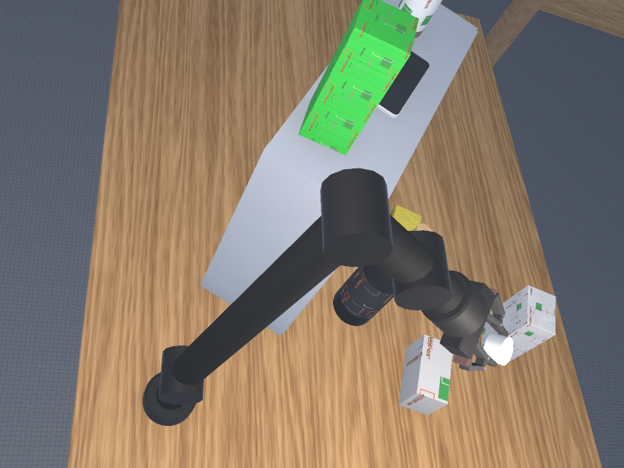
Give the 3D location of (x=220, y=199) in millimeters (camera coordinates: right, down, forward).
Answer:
(-191, -72, 1380)

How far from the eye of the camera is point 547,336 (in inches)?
51.19

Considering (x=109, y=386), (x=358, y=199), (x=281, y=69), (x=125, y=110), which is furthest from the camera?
(x=281, y=69)

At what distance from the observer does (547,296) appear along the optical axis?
1.330m

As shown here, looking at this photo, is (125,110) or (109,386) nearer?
(109,386)

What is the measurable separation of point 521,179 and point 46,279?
4.420 feet

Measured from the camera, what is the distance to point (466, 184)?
1.652 metres

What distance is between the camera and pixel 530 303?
1306 mm

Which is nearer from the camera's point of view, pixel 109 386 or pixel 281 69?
pixel 109 386

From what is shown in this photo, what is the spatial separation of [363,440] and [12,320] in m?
1.096

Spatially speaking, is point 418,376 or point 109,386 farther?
point 418,376

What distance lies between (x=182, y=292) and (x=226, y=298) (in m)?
0.084

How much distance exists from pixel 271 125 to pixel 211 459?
0.755m

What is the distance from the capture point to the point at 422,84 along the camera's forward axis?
109.9 cm

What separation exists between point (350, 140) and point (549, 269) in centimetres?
191.0

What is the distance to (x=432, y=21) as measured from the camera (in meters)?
1.196

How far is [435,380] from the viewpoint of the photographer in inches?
49.12

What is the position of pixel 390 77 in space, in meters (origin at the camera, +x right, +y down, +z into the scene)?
(0.098, -0.195, 0.829)

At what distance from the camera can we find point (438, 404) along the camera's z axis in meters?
1.241

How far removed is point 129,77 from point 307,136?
0.676m

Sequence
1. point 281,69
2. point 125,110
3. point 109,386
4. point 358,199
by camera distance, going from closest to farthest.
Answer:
point 358,199
point 109,386
point 125,110
point 281,69

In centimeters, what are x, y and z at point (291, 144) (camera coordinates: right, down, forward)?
(-2.9, -12.6, 93.6)

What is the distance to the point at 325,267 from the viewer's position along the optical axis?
2.231 ft
